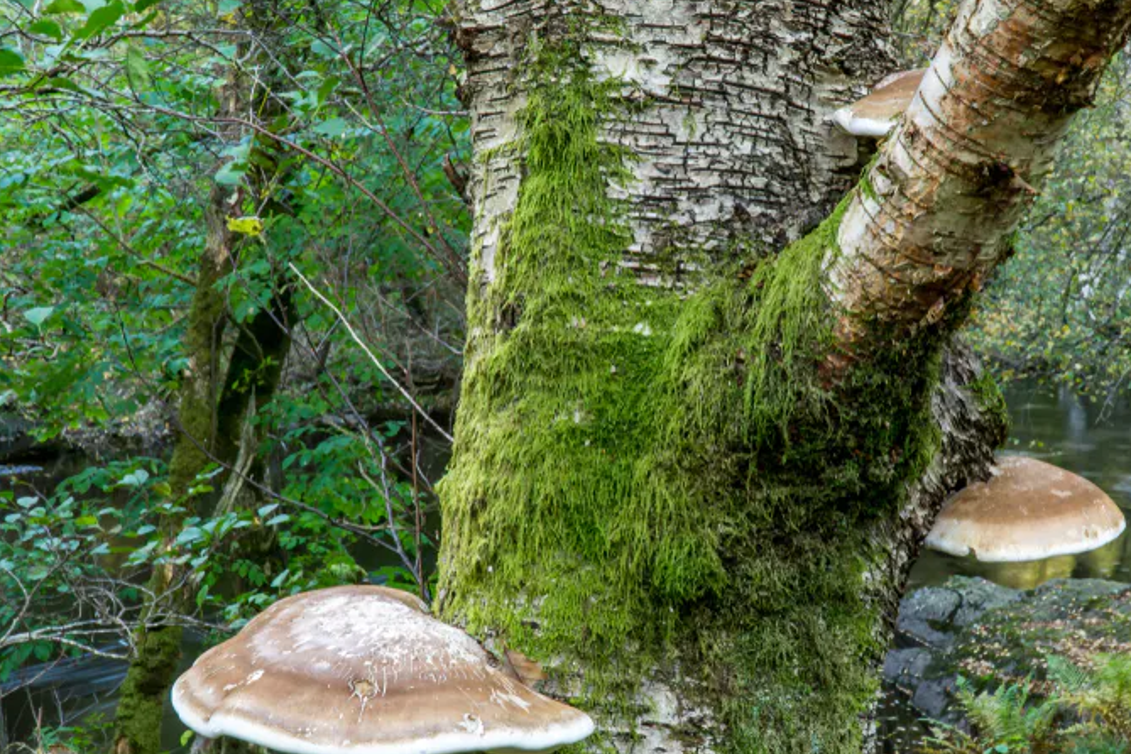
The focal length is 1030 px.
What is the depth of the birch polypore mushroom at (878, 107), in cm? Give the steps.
Opposite edges: (840, 127), (925, 70)
True span ≈ 16.8 cm
Span in pixels = √((925 − 840)² + (127 − 70)²) = 102 px
Depth = focal length × true span / span in pixels = 1030 × 16.8 / 102 = 169.6 cm
